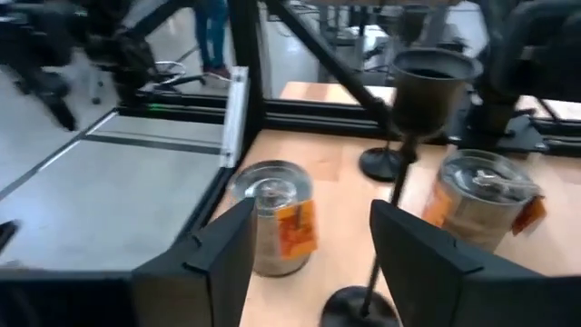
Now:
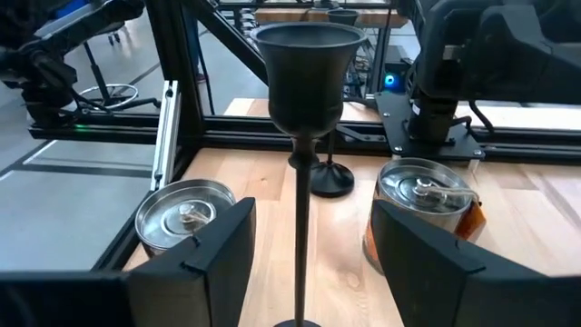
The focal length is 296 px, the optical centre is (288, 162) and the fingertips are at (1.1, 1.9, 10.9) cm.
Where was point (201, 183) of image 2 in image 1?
[279, 164]
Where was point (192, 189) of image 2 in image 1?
[270, 168]
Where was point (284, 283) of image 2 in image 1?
[346, 256]
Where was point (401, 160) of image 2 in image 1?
[464, 151]
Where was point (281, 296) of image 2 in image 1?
[345, 266]
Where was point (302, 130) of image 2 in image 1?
[411, 133]
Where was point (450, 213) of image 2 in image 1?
[510, 204]
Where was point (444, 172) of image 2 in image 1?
[505, 164]
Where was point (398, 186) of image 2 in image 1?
[459, 176]
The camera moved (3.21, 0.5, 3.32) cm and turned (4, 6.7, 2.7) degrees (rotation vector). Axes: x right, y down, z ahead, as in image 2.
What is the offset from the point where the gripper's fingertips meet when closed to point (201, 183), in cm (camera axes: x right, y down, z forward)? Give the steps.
Match in image 1: (279, 164)
Lens distortion: small
With the camera's turn undone = (279, 164) rotated by (-4, -6.7, -2.7) degrees = (245, 186)
Disparity in x = 245 - 201 = 44 px
Pixels from centre = 245 - 288 = -43 px
Depth = (focal length * move right - pixels from centre * move ahead) / disparity = (296 * 3.21 - (-43) * 3.32) / 44 = (950.16 - (-142.76)) / 44 = 1092.92 / 44 = 24.8 cm
Right of the camera = (x - centre x) * depth / focal length = (201 - 288) * 24.8 / 296 = -7.3 cm
Down from the camera = (y - centre y) * depth / focal length = (183 - 162) * 24.8 / 296 = 1.8 cm
Offset = (right, down, depth) - fingertips = (-7.3, 1.8, 24.8) - (1.1, 1.9, 10.9) = (-8.4, -0.1, 13.9) cm
Between the fingers? no
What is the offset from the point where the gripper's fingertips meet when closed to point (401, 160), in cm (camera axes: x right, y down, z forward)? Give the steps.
Match in image 1: (464, 151)
Lens distortion: small
With the camera's turn undone = (464, 151) rotated by (-4, -6.7, -2.7) degrees = (420, 165)
Disparity in x = 420 - 401 = 19 px
Pixels from centre = 420 - 288 = 132 px
Depth = (focal length * move right - pixels from centre * move ahead) / disparity = (296 * 3.21 - 132 * 3.32) / 19 = (950.16 - 438.24) / 19 = 511.92 / 19 = 26.9 cm
Right of the camera = (x - centre x) * depth / focal length = (401 - 288) * 26.9 / 296 = 10.3 cm
Down from the camera = (y - centre y) * depth / focal length = (160 - 162) * 26.9 / 296 = -0.2 cm
Offset = (right, down, depth) - fingertips = (10.3, -0.2, 26.9) - (1.1, 1.9, 10.9) = (9.2, -2.1, 16.0) cm
Between the fingers? no
